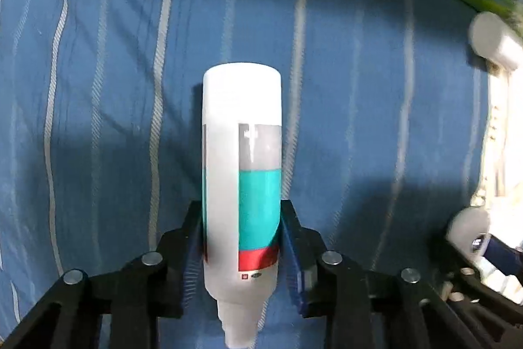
| the white cylinder near (240, 194) physical width | 2.9 cm |
| the white cylinder near (240, 194) distance from lens | 9.1 cm |
